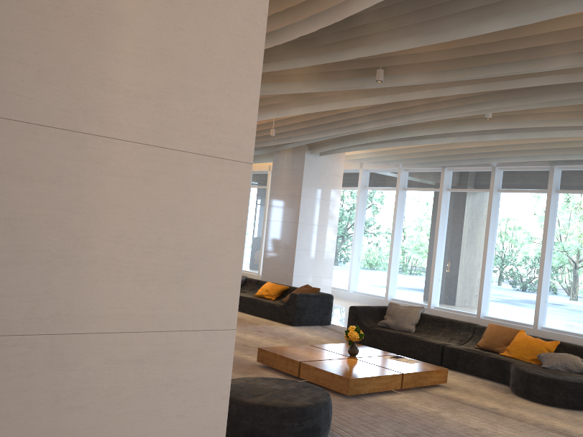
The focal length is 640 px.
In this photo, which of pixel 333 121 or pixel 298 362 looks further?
pixel 333 121

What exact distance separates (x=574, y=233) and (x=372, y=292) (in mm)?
5657

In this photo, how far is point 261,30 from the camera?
241cm

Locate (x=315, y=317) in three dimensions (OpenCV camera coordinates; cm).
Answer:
(42, 176, 1129)

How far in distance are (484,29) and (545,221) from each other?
26.5 feet

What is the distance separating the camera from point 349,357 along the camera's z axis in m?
7.51

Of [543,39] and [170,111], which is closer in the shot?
[170,111]

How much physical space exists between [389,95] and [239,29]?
21.1 ft

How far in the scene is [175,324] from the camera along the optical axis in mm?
2241

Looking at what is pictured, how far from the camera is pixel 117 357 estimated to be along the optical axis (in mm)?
2117

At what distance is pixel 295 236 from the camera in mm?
14899

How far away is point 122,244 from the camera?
2112mm

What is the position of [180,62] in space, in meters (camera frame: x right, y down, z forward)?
(-0.37, -0.53, 2.21)

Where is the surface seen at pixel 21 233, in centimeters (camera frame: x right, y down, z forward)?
(-79, 4, 192)

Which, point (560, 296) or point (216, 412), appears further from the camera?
point (560, 296)

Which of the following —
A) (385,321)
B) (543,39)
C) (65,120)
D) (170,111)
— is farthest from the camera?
(385,321)

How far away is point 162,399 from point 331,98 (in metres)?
7.62

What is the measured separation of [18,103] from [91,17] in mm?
354

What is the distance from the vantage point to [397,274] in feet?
51.9

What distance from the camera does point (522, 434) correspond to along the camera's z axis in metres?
5.63

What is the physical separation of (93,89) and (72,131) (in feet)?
0.49

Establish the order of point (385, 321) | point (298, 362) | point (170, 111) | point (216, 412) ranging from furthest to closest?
point (385, 321), point (298, 362), point (216, 412), point (170, 111)

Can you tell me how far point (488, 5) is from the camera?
17.5 feet
